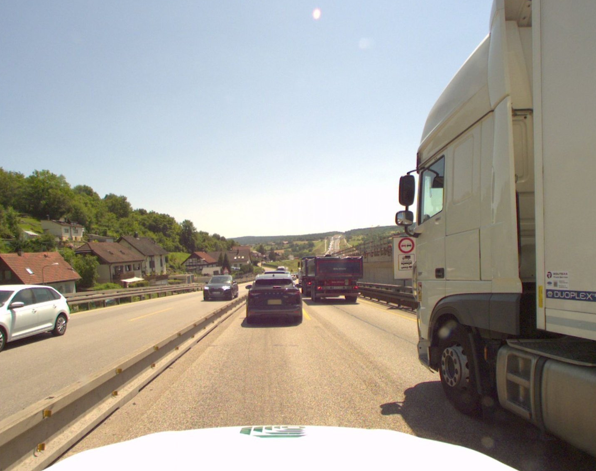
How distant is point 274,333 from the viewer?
33.9ft

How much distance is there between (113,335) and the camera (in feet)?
34.1

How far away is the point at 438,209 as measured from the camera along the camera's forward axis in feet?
17.7

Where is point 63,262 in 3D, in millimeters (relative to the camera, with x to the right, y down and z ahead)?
(-37652, 4341, 61680)

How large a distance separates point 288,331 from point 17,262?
2303 inches

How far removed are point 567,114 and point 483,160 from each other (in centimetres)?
122

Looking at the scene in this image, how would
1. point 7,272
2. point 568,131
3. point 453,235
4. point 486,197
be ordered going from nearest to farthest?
point 568,131
point 486,197
point 453,235
point 7,272

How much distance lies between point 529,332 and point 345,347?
5.28 meters

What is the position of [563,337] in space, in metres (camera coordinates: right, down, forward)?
(1.79, 0.70, 2.84)

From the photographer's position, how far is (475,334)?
4.06 meters

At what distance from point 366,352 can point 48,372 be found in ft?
18.5

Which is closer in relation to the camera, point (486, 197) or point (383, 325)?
point (486, 197)

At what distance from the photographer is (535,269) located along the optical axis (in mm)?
3347

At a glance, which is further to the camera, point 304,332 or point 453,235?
point 304,332

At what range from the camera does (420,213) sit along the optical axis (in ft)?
17.1

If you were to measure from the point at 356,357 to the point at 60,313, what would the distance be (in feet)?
27.5

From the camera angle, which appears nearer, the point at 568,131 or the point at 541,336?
the point at 568,131

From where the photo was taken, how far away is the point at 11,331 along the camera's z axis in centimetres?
850

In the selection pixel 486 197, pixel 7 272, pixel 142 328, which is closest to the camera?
pixel 486 197

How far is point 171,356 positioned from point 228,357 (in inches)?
41.3

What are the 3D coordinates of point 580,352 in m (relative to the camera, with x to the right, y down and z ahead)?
(1.91, 0.80, 2.84)

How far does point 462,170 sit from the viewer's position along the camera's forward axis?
14.4 ft

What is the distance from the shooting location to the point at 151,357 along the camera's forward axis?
19.7 ft
